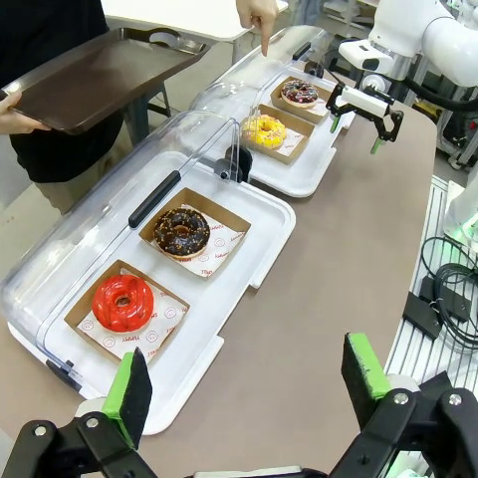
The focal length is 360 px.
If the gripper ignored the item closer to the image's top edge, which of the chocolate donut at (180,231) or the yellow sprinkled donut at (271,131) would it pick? the chocolate donut
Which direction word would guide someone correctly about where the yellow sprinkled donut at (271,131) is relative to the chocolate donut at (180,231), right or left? right
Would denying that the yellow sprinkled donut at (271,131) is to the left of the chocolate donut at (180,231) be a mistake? no
